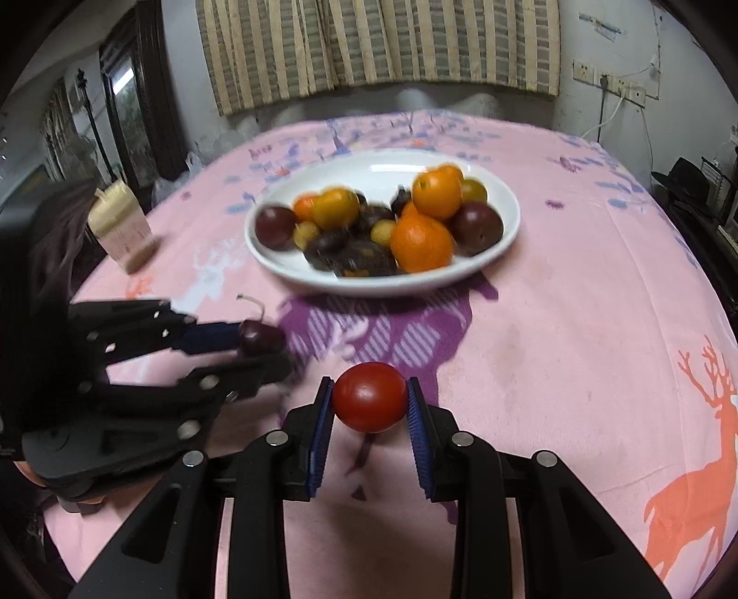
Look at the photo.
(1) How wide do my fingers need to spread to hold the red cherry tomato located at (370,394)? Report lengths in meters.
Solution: about 0.030 m
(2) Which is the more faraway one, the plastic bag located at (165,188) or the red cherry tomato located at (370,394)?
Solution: the plastic bag
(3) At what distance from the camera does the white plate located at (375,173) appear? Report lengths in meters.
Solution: about 0.323 m
